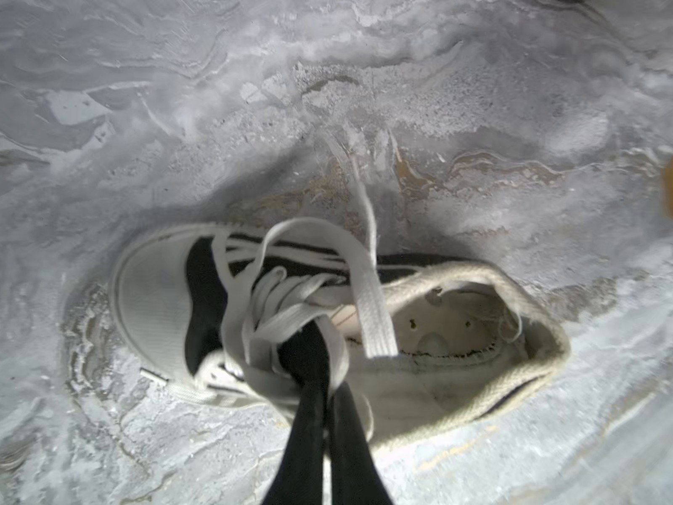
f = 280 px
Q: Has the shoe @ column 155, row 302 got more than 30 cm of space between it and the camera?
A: No.
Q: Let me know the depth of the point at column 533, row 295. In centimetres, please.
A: 21.0 cm.
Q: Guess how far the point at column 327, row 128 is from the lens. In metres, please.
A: 0.184 m.
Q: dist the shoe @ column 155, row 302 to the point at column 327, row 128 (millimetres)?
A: 149 mm.
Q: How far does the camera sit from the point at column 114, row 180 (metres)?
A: 0.173 m.
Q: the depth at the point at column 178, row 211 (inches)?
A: 7.0 in.
